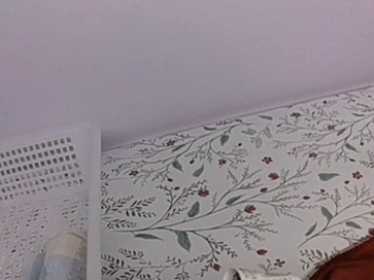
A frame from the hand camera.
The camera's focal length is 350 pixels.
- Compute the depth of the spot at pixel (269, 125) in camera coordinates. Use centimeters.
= 61.7
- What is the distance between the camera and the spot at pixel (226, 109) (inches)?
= 26.4
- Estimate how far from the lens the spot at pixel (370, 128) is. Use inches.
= 22.1
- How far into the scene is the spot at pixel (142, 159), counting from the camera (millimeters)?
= 588
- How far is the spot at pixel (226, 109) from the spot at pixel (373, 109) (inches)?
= 11.4
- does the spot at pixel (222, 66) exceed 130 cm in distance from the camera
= No.
